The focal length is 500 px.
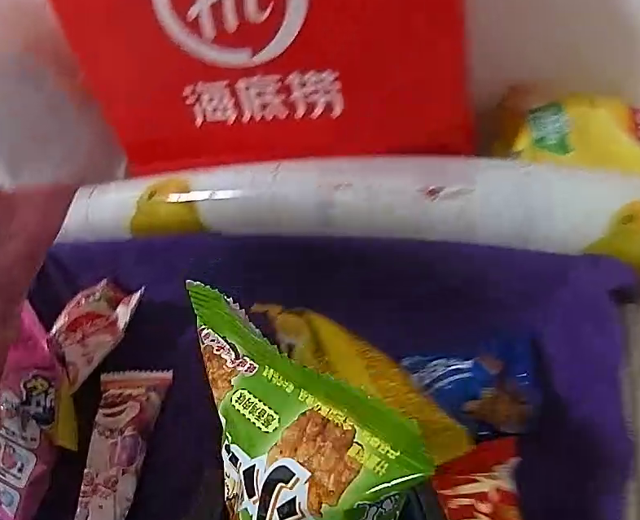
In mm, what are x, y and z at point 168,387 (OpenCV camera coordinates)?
(-78, 63, 240)

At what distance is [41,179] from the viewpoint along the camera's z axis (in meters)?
0.323

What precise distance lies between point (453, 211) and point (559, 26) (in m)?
0.196

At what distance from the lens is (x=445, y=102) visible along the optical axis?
0.807 feet

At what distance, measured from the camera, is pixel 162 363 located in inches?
9.96

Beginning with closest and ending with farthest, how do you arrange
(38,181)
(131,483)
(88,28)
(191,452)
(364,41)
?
(131,483) < (191,452) < (364,41) < (88,28) < (38,181)

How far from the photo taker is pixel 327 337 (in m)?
0.178

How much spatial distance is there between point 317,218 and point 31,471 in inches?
7.15

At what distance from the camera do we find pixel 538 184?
216 millimetres

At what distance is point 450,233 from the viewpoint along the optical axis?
9.10 inches

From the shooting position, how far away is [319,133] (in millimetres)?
275

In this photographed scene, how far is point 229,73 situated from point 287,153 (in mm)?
59

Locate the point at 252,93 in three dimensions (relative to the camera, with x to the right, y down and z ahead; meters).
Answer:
(-0.037, -0.094, 0.268)

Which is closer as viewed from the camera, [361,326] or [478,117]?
[361,326]

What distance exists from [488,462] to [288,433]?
11.4cm

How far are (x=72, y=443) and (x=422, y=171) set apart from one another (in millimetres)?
208

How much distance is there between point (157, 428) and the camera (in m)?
0.223

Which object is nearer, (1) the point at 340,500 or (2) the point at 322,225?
(1) the point at 340,500

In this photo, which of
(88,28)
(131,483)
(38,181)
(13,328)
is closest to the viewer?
(13,328)

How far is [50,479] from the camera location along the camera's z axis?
7.50 inches

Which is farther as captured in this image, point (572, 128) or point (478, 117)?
point (478, 117)

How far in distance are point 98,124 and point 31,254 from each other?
215 millimetres

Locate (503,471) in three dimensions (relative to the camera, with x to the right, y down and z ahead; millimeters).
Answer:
(68, 75, 163)
